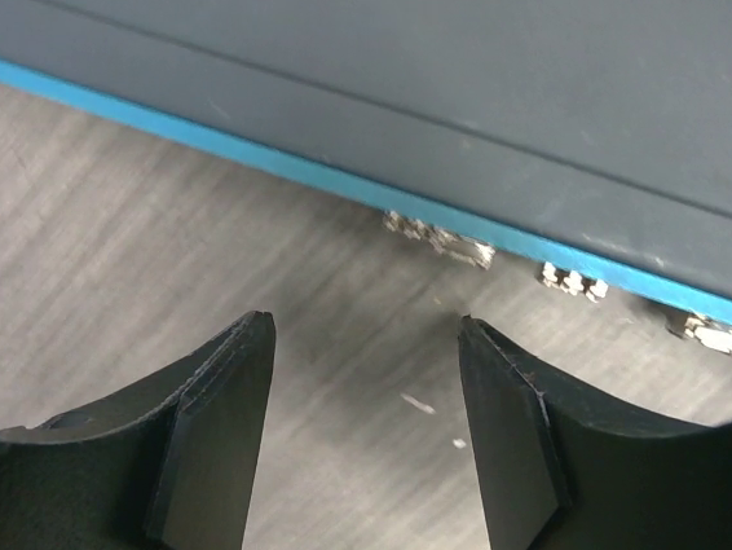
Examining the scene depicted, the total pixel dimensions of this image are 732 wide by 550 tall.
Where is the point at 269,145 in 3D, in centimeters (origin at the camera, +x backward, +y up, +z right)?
(-11.1, 2.8, -2.1)

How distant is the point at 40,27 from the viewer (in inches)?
4.53

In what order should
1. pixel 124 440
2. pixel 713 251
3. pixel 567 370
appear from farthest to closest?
pixel 567 370 > pixel 713 251 > pixel 124 440

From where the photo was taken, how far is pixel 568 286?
0.117 metres

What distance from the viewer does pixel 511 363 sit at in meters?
0.105

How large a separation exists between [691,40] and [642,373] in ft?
0.306

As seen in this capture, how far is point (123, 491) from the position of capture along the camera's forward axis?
6.2 cm

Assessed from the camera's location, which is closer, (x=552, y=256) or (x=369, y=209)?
(x=552, y=256)

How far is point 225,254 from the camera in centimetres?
16.1

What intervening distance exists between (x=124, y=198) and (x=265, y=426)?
0.283 feet

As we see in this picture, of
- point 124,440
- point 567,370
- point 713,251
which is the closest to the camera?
point 124,440

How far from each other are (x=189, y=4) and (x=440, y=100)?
0.193 ft

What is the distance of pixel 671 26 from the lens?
0.098 m

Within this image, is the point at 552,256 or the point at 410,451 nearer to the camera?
the point at 552,256

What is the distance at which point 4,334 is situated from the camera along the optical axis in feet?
0.574

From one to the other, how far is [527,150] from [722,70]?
0.041 metres

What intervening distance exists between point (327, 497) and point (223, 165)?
0.367 ft

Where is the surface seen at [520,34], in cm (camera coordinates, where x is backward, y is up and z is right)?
(-10.1, 4.9, 3.2)

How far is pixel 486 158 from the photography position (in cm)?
10.5

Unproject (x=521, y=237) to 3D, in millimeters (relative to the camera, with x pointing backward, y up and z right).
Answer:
(-107, 8, 33)

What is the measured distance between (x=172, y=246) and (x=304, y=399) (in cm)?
6.4

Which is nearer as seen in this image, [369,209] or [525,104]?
[525,104]

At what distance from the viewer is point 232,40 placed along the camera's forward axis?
10.9 cm
